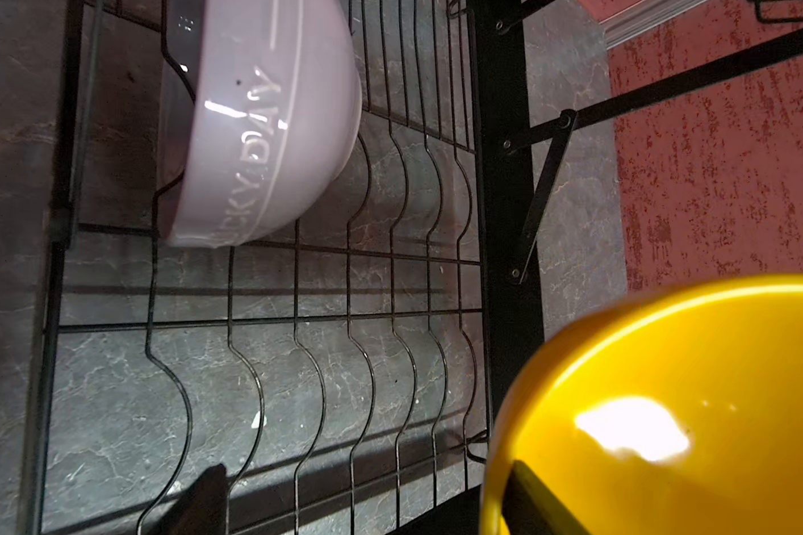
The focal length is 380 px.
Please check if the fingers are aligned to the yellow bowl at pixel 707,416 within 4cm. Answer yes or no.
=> no
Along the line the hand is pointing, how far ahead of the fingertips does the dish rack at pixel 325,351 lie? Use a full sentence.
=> Depth-wise, along the approach, the dish rack at pixel 325,351 lies in front of the fingers by 132mm.
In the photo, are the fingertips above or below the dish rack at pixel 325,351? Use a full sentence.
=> In the photo, the fingertips are below the dish rack at pixel 325,351.
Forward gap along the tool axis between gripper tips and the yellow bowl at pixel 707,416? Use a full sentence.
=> The gripper's remaining advance to be level with the yellow bowl at pixel 707,416 is 14mm.
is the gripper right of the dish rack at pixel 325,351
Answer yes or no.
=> yes
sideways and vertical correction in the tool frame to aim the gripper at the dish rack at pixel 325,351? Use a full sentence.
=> To center the dish rack at pixel 325,351 on the tool axis, the gripper moves 22mm left and 66mm down.
